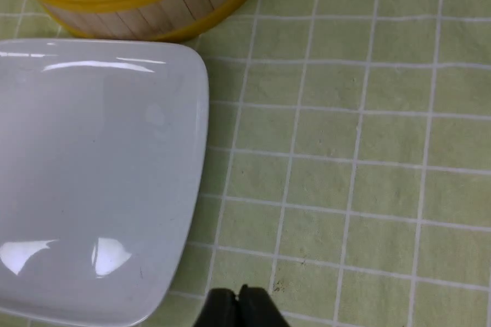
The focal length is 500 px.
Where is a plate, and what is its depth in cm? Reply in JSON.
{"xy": [67, 172], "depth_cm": 42.8}
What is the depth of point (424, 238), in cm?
34.2
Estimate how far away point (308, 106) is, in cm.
38.7
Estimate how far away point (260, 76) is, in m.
0.406
